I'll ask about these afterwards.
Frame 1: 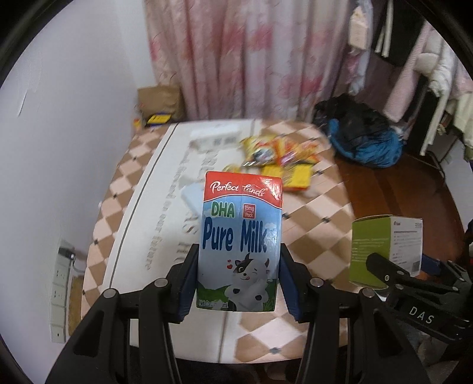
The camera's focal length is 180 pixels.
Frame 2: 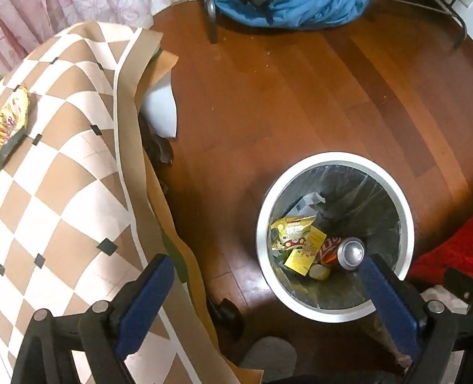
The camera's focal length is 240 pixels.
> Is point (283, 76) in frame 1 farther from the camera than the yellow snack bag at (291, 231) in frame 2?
Yes
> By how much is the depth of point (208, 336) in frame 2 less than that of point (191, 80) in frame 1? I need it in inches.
20.6 inches
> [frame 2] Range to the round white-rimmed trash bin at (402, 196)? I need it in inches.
About 12.3 inches
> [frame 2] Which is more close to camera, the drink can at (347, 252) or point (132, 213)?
Point (132, 213)
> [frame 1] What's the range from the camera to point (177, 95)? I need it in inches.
About 36.7 inches
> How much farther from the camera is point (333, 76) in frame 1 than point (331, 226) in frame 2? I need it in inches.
10.5 inches
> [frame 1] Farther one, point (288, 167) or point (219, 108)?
Point (219, 108)
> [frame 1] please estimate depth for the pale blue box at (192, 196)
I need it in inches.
About 12.4 inches
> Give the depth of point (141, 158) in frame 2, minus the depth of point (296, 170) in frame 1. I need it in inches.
-2.2 inches
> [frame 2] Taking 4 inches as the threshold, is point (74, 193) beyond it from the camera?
Yes
